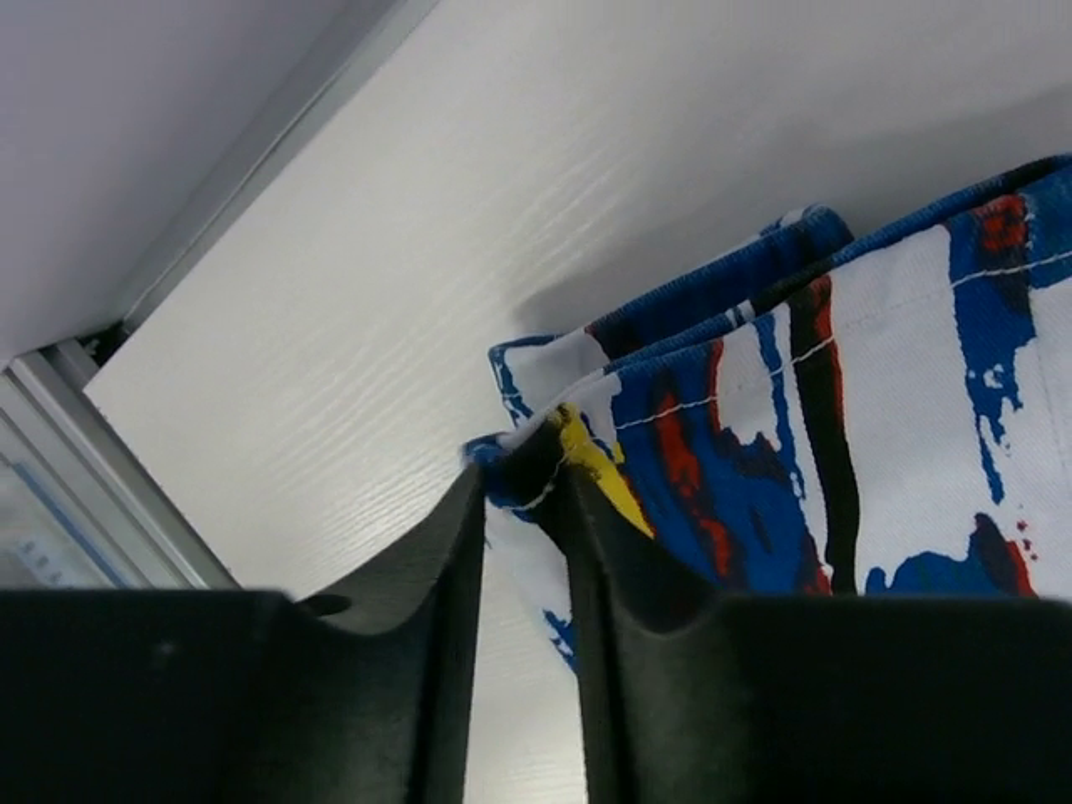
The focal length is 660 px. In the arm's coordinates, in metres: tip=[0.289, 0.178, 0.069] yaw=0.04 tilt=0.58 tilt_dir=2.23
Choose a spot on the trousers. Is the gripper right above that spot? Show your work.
Trousers: at (871, 386)
Going straight down, the gripper lands at: (525, 482)
Gap right in the image ≈ 0.072 m
Gap up in the image ≈ 0.021 m
Image right, in the arm's axes = (cos(yaw), sin(yaw)) = (cos(0.04), sin(0.04)) = (0.999, 0.040)
Image up, in the arm's axes = (-sin(yaw), cos(yaw)) = (-0.040, 0.999)
Move = gap right * image right + gap up * image up = 0.072 * (0.999, 0.040) + 0.021 * (-0.040, 0.999) = (0.071, 0.024) m
Goal = tip + move = (0.289, 0.178) + (0.071, 0.024) = (0.360, 0.202) m
Length of the move = sqrt(0.071^2 + 0.024^2) = 0.075 m
Lined up (within 0.02 m)? 0.075 >= 0.02, so no
